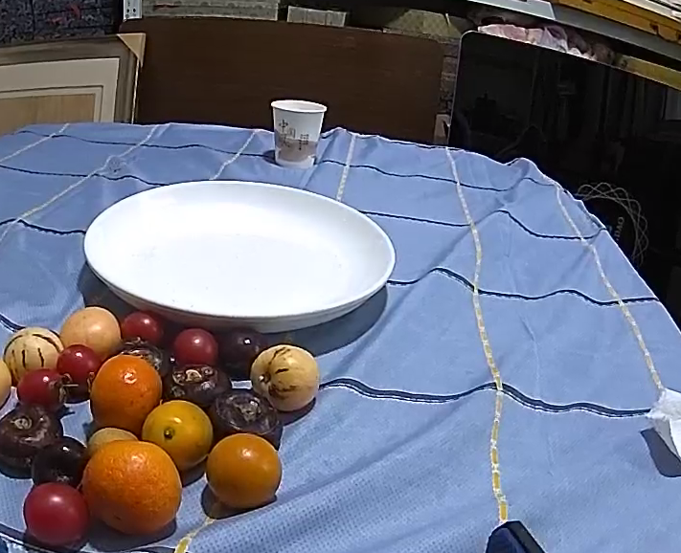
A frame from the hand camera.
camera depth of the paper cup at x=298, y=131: 77 cm
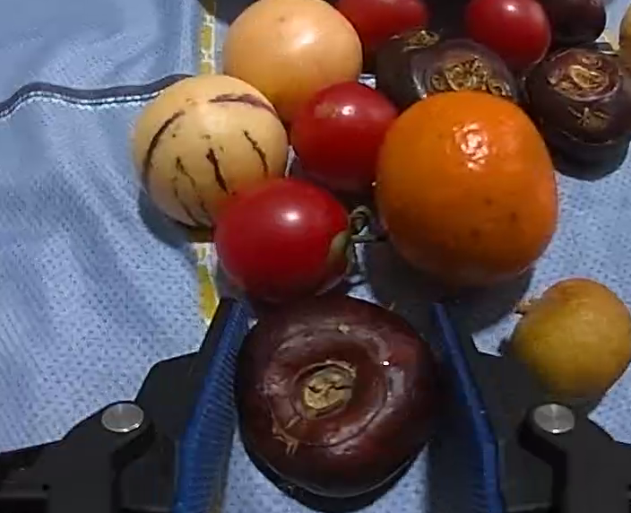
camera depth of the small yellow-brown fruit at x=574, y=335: 11 cm
